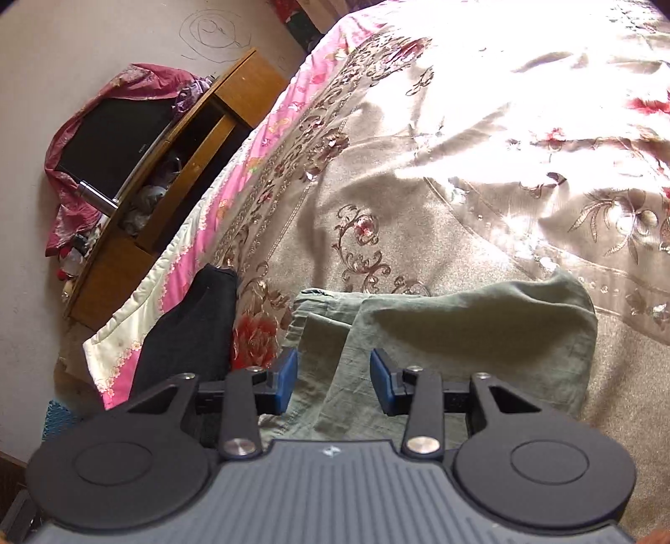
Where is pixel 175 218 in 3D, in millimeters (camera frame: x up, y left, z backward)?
(234, 577, -1055)

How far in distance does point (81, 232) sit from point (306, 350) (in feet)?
4.226

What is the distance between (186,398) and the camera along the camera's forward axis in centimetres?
7.1

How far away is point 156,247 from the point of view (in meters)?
1.029

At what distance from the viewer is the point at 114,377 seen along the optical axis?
0.498 m

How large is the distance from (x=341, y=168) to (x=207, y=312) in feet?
0.863

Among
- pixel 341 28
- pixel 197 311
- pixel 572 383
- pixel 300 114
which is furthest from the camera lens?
pixel 341 28

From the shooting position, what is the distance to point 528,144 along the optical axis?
25.0cm

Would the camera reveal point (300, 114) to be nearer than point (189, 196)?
Yes

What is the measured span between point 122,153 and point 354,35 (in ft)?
3.664

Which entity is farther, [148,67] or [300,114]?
[148,67]

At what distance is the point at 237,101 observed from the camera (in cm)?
111.3

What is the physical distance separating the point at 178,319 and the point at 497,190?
456 mm

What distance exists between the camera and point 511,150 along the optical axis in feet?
0.843

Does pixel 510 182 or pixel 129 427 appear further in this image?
pixel 510 182

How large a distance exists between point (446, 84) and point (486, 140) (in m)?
0.154

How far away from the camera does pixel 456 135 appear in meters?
0.302

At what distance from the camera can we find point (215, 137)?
108.8 centimetres

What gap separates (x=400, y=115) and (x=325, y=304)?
0.293 metres

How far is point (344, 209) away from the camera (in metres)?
0.342

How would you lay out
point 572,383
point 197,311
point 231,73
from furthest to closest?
1. point 231,73
2. point 197,311
3. point 572,383

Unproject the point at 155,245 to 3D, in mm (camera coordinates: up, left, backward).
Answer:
(134, 644, -1024)

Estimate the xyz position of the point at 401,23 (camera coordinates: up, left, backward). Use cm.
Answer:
(68.5, -18.9, -60.3)
